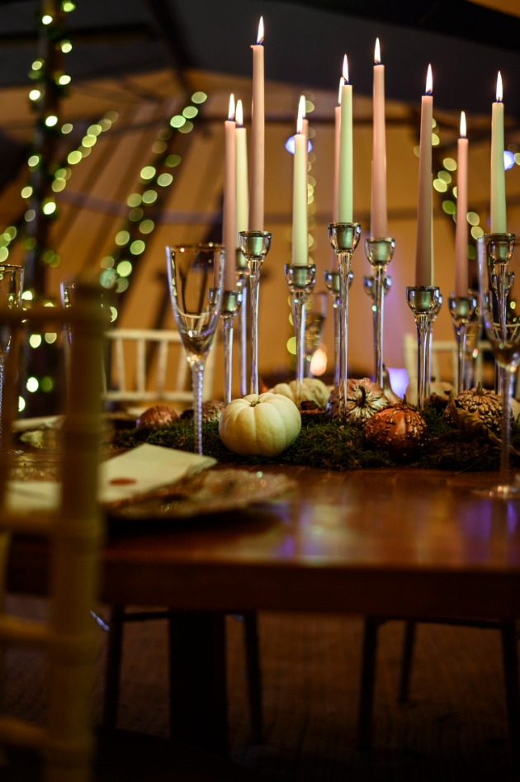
Operator: the white pumpkin at (260, 424) how wide
Robot: 0.09 meters
Operator: Any idea how far the white pumpkin at (260, 424) is from the glass candlestick holder at (343, 254)?
Robot: 0.24 meters
Operator: Can you tell how far the glass candlestick holder at (343, 254) is from the camera?
Robot: 1.37 meters
